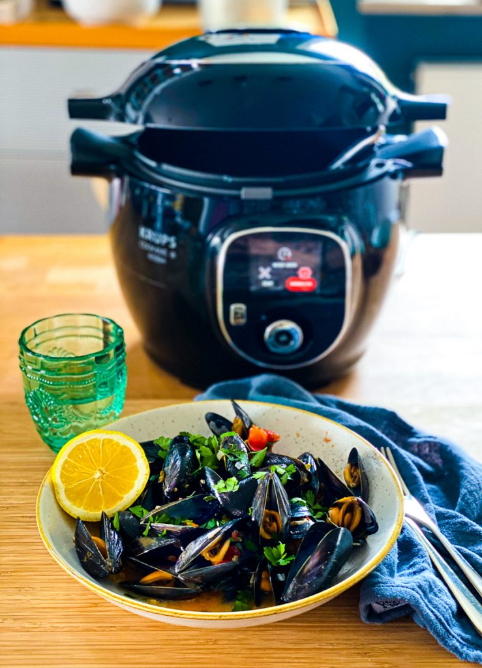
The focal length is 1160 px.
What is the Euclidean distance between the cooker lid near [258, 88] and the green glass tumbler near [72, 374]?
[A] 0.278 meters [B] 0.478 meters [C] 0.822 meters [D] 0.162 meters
A
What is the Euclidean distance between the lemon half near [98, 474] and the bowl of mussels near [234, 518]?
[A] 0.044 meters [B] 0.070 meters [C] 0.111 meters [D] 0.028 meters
C
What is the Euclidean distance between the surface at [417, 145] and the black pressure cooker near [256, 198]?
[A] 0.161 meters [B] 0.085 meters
A
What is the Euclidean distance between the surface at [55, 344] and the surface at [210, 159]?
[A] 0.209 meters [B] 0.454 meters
A
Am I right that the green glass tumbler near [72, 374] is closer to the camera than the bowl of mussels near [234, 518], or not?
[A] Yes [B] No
B
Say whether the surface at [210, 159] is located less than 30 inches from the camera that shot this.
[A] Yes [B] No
B
